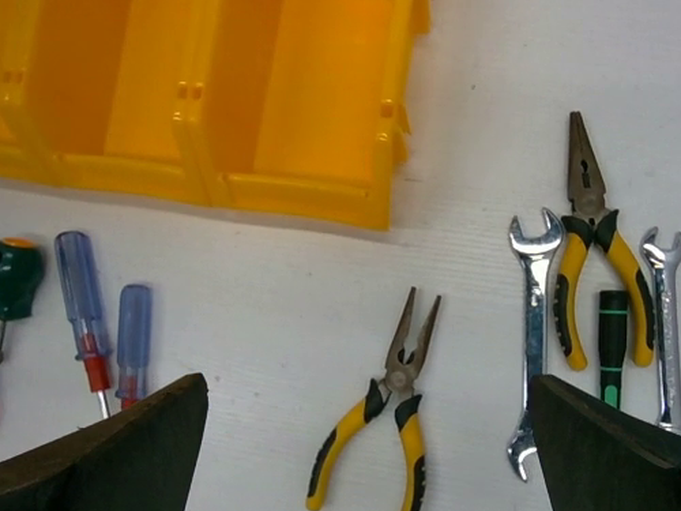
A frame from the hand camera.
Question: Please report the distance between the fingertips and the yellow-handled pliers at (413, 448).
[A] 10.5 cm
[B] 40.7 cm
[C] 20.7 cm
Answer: C

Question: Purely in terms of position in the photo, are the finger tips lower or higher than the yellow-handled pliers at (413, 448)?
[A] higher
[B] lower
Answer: A

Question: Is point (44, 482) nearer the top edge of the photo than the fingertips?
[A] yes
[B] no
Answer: B

